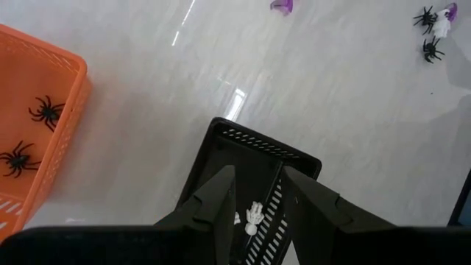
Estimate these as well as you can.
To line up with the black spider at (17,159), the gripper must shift left.
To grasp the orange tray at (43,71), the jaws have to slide left.
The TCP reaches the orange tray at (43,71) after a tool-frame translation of 18.2 cm left, 3.7 cm up and 11.6 cm forward.
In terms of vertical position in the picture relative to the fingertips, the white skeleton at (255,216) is further down.
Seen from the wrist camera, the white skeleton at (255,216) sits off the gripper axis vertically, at 11.4 cm down.
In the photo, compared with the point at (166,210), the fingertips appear higher.
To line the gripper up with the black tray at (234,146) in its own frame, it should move 1.4 cm left and 4.2 cm down.
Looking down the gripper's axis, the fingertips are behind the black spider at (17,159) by 9.0 cm.
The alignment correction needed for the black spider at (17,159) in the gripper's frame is 20.4 cm left and 3.6 cm down.
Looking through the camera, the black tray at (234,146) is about 25.3 cm away.
